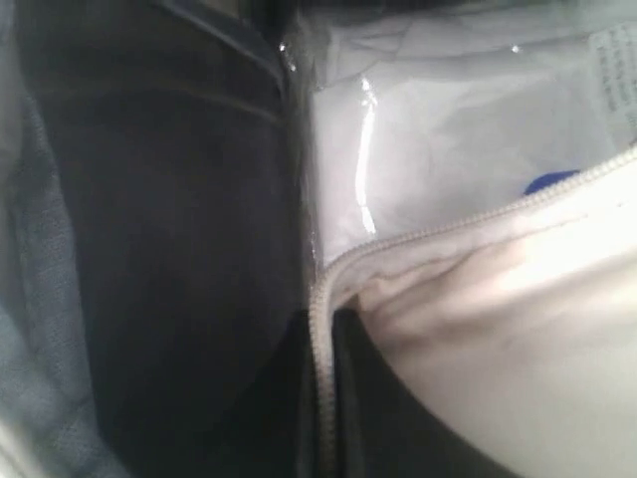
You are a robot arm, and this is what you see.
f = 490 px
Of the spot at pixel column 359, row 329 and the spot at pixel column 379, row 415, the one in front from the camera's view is the spot at pixel column 379, row 415.
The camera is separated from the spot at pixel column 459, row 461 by 6.1 cm.
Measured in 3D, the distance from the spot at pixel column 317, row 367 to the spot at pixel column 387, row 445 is 2.7 cm.
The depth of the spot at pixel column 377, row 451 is 6.4 cm.
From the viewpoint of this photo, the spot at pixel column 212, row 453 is 6.4 cm away.
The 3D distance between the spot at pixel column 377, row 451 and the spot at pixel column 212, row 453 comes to 2.1 cm.
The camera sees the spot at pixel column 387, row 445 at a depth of 6.6 cm.
